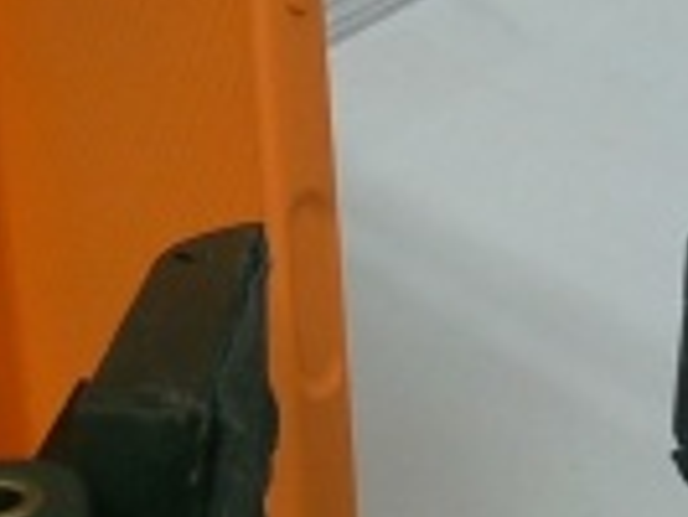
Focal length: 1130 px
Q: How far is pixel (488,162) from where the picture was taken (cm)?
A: 31.9 cm
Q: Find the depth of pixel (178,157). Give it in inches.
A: 6.3 in
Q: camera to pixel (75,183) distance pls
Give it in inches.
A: 6.8 in
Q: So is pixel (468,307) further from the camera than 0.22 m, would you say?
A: yep
